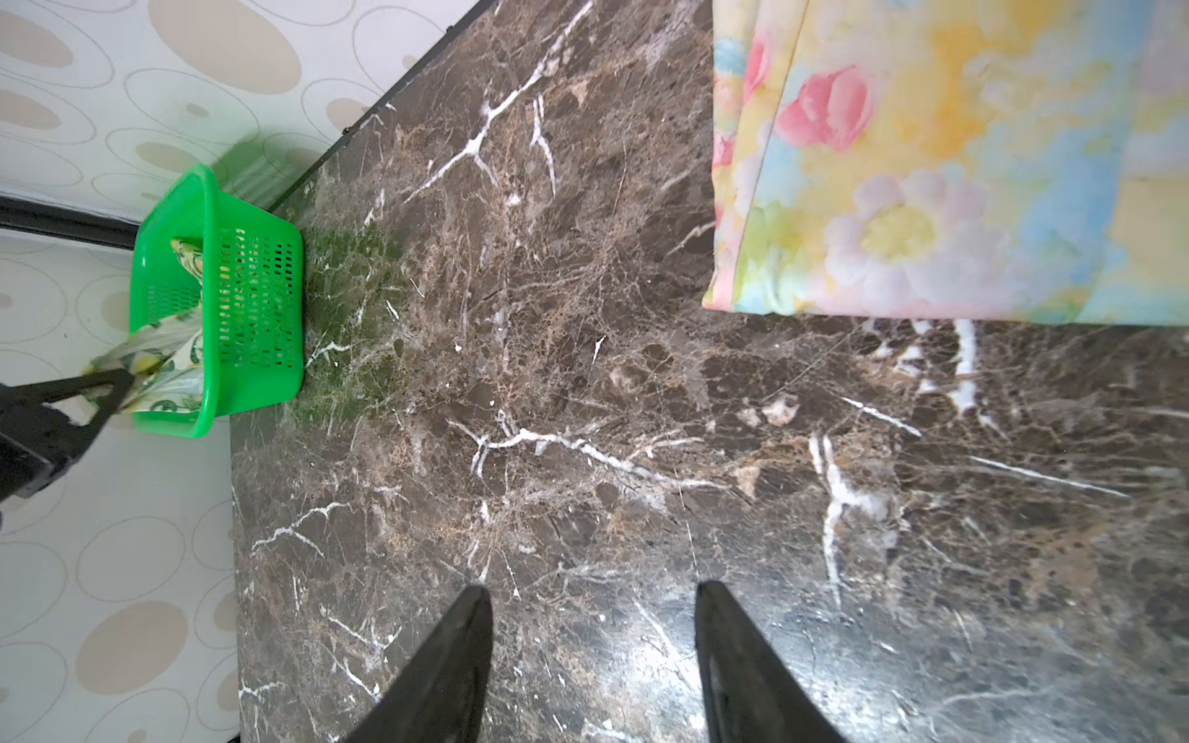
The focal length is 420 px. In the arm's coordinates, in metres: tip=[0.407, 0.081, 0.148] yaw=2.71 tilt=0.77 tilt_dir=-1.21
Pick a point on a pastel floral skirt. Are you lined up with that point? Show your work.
Pastel floral skirt: at (933, 162)
Where the gripper would land if lowered vertically: (751, 493)
Error right in the image ≈ 0.072 m
Error up in the image ≈ 0.124 m
Image right, in the arm's axes = (cos(yaw), sin(yaw)) = (cos(2.71), sin(2.71)) = (-0.908, 0.418)
Image up, in the arm's axes = (-sin(yaw), cos(yaw)) = (-0.418, -0.908)
Move = error right · image right + error up · image up = 0.072 · (-0.908, 0.418) + 0.124 · (-0.418, -0.908) = (-0.117, -0.082) m
Target = tip + move = (0.407, 0.081) + (-0.117, -0.082) = (0.290, -0.001) m
Distance to move = √((-0.117)² + (-0.082)²) = 0.143 m
Lined up (within 0.02 m)? 0.143 ≥ 0.02, so no
